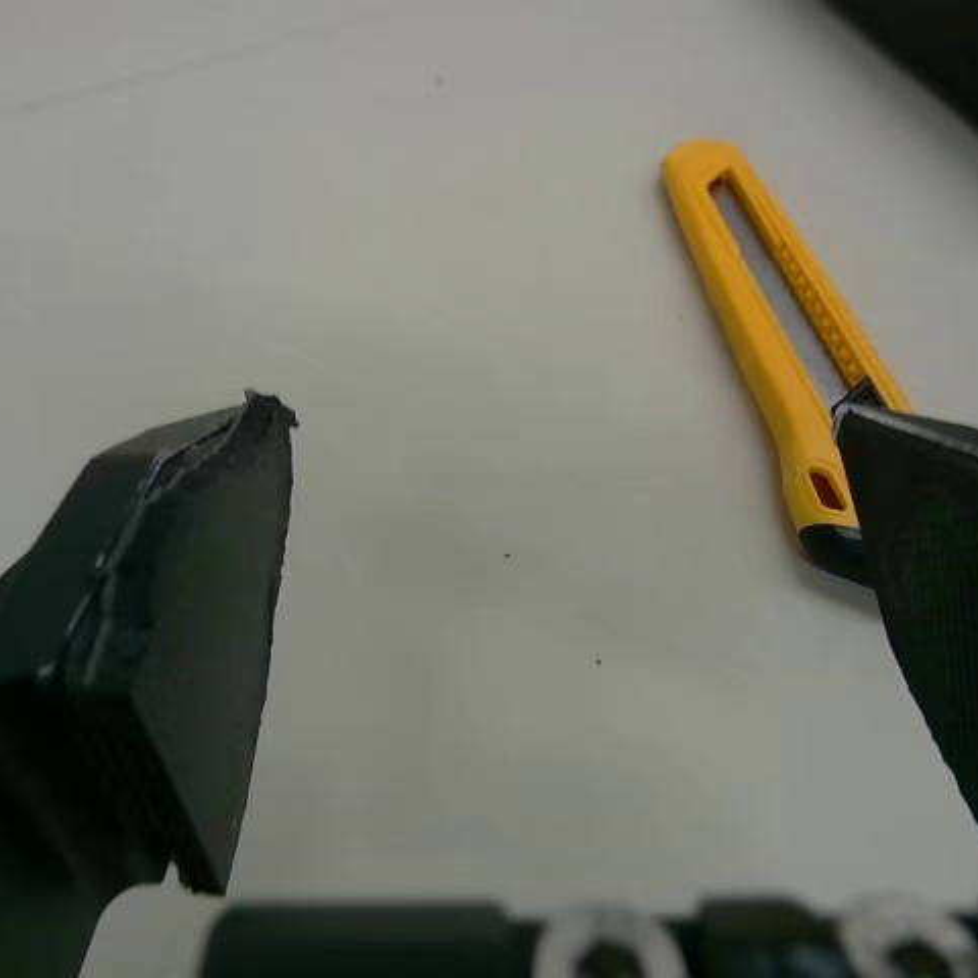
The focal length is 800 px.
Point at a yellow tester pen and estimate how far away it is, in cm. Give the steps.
Location: (807, 361)
Edge pixels: (744, 376), (862, 331)
Span in pixels = sqrt((862 - 744)^2 + (376 - 331)^2) = 126 px
Real span ≈ 3.3 cm
Distance = focal length * real span / span in pixels = 800 * 3.3 / 126 = 21.0 cm
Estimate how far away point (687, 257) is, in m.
0.243
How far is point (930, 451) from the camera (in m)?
0.077
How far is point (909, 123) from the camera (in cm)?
27.3
